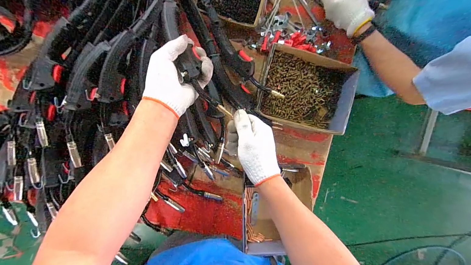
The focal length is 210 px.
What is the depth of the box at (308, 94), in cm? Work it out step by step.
Edges: (261, 77), (353, 100)
Physical span ≈ 25.8 cm
Span in pixels = √((353 - 261)² + (100 - 77)²) = 95 px
Distance = focal length · physical span / span in pixels = 210 · 25.8 / 95 = 57.0 cm
